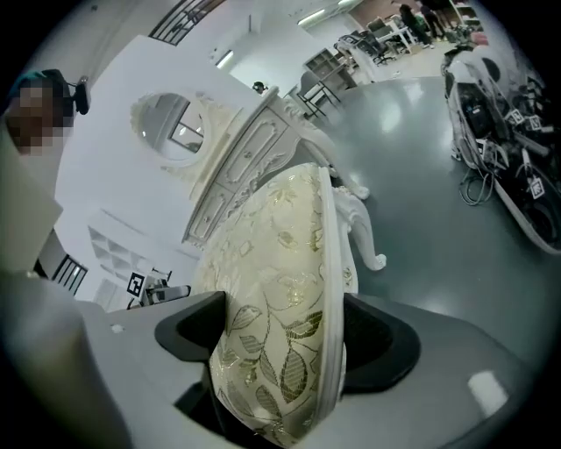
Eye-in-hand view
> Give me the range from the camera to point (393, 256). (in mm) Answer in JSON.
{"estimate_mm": 486}
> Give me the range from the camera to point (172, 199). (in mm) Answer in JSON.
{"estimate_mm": 945}
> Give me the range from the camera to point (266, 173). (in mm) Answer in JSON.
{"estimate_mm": 574}
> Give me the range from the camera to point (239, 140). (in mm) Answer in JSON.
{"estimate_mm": 464}
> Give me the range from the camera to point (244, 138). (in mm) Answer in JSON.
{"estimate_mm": 460}
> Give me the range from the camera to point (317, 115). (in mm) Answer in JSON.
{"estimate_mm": 2170}
